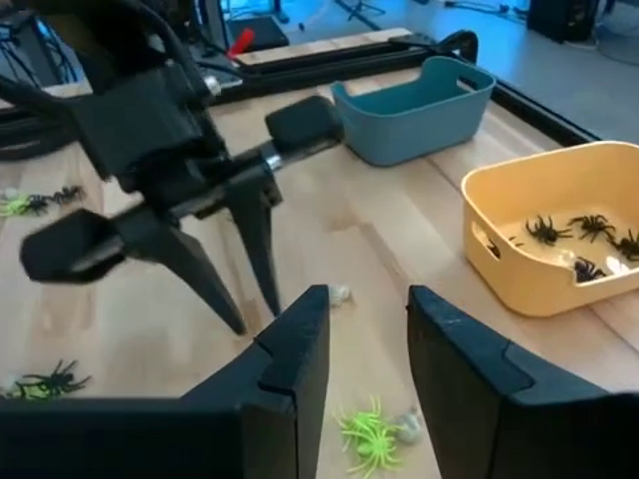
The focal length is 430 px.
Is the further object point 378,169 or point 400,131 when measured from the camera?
point 378,169

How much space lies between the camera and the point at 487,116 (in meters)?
0.49

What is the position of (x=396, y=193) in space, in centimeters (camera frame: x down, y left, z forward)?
(-4.2, -7.0, 39.0)

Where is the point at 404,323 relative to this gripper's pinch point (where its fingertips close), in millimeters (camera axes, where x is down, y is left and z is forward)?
(38, -41, 172)

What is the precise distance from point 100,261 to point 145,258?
4.3 cm

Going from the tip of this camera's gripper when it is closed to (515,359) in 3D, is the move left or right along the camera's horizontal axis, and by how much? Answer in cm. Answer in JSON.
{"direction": "right", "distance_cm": 1.7}

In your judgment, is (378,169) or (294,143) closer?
(294,143)

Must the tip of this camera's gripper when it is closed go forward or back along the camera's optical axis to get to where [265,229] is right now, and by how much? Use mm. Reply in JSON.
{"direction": "forward", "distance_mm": 144}

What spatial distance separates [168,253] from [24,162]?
357mm

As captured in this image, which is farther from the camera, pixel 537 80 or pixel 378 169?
pixel 537 80

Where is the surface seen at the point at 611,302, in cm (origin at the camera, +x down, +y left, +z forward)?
(4.2, -19.5, 27.9)

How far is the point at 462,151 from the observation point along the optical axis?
0.44m

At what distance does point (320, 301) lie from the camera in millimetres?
94

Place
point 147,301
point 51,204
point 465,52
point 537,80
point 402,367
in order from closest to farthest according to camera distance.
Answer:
point 402,367 < point 147,301 < point 51,204 < point 465,52 < point 537,80

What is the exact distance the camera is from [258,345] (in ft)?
0.24

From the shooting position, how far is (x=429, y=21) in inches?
137.52

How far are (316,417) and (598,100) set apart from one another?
9.198ft

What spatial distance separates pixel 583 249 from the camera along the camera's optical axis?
0.31 m

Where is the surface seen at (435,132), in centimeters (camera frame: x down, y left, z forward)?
(-10.4, -11.3, 41.2)

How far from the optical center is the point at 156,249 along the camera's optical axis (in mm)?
238

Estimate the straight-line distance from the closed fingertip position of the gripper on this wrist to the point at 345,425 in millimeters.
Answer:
150

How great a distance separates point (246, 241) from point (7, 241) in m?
0.27

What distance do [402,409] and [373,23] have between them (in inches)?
149.03

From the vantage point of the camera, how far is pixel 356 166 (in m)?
0.43

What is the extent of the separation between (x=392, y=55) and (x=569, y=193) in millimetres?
366

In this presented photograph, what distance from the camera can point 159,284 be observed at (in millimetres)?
327

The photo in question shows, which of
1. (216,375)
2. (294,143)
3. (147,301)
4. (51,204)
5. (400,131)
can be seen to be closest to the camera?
(216,375)
